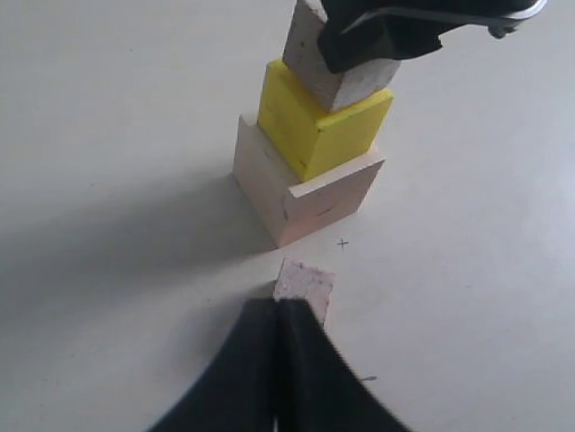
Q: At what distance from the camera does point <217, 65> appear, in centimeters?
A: around 52.8 centimeters
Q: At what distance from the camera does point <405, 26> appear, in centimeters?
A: around 25.3 centimeters
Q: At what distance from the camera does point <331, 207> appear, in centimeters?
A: around 43.0 centimeters
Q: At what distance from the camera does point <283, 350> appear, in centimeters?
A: around 9.7 centimeters
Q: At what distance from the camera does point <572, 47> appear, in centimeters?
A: around 61.7 centimeters
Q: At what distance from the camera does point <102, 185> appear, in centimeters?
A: around 44.8 centimeters
